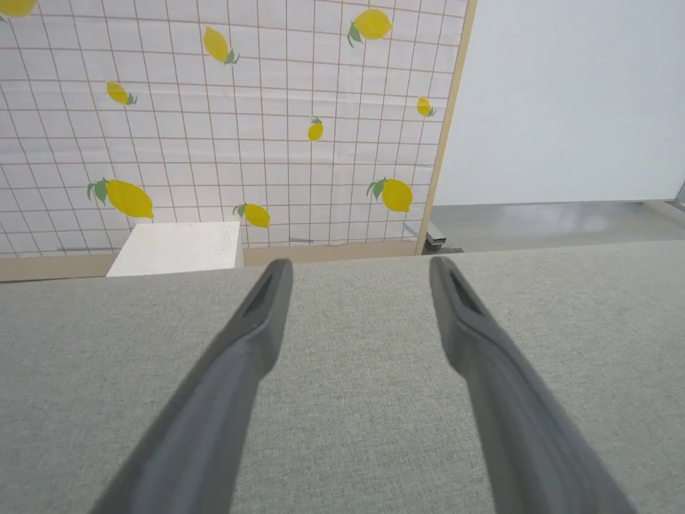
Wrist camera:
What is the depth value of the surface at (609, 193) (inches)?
48.4 in
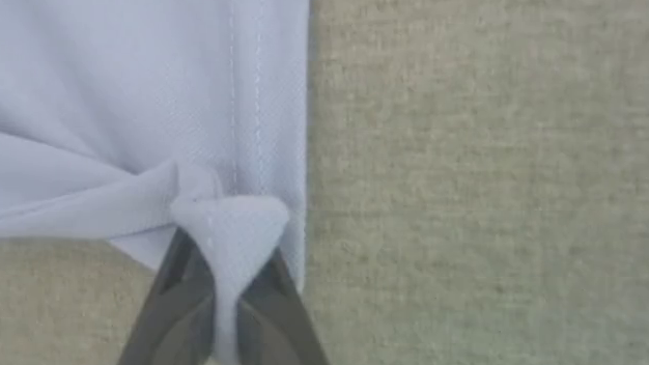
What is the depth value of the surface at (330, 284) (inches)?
4.9 in
